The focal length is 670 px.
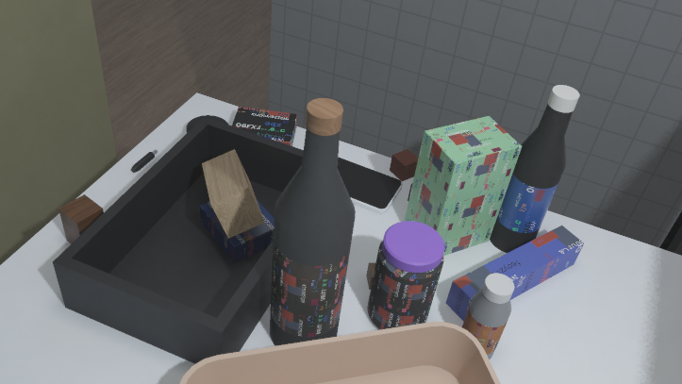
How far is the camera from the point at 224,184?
2.553 ft

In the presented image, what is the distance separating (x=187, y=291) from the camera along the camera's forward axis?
2.529 ft

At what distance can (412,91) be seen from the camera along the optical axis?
4.107 ft

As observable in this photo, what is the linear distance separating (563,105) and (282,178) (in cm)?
37.1

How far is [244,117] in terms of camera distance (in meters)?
0.996

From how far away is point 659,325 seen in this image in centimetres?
80.5

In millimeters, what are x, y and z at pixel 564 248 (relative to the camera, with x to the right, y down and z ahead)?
(278, 70, 830)

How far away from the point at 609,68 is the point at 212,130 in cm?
64.3

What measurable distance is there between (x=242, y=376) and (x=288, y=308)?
0.260ft

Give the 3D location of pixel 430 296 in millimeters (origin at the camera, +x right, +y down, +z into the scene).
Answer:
(97, 113, 722)

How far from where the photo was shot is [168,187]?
2.780ft

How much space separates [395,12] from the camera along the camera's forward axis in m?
1.172

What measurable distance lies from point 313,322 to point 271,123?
0.399 metres

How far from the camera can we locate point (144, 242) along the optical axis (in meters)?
0.822

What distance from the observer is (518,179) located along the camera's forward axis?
80.5 cm

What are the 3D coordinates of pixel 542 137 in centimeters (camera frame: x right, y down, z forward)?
(23.2, -6.3, 77.0)
